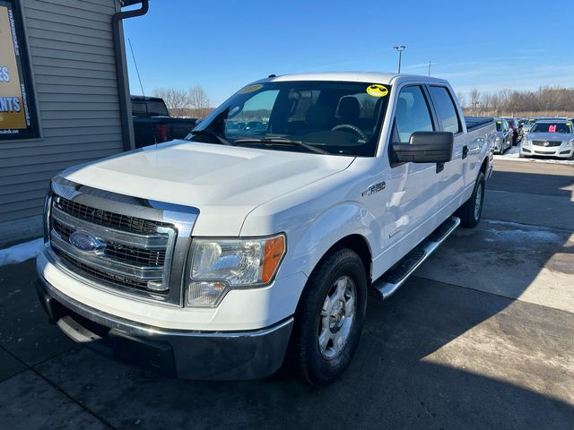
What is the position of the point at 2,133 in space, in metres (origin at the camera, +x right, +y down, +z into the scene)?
(-3.59, -1.02, 5.25)

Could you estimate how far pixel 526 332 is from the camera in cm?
346

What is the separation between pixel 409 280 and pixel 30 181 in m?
5.08

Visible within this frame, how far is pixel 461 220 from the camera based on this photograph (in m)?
6.39

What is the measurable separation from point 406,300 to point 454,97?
8.99 ft

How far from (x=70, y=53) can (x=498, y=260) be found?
647 cm

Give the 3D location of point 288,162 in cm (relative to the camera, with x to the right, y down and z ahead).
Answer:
(1, -34, 273)

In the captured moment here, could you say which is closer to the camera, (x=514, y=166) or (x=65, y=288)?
(x=65, y=288)

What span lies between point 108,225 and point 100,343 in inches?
25.3

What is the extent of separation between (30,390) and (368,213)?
246 cm

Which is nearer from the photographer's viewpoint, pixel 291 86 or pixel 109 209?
pixel 109 209

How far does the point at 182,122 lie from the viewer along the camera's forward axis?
7477mm

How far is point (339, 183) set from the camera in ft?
8.18

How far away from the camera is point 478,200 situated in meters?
6.56

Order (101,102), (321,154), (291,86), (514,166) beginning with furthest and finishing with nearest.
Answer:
(514,166) → (101,102) → (291,86) → (321,154)

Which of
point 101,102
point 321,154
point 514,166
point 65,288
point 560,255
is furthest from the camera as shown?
point 514,166

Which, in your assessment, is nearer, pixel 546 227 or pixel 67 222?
pixel 67 222

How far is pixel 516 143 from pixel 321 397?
29.1 metres

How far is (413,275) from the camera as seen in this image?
466cm

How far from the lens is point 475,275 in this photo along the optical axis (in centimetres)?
467

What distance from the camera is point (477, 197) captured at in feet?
21.2

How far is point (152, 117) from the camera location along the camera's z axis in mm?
8695

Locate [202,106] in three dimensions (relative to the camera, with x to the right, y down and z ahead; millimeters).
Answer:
(-2386, -3068, 11711)
